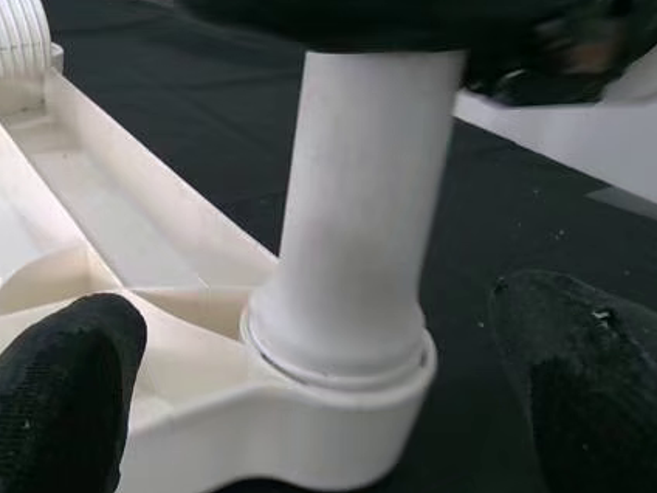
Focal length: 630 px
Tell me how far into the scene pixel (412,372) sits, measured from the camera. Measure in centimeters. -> 17.2 cm
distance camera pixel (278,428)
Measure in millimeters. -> 166 mm
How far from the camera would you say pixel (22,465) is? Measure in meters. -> 0.060 m
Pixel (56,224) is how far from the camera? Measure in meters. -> 0.230 m
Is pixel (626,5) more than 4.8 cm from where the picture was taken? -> yep
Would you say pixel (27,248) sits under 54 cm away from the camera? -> yep
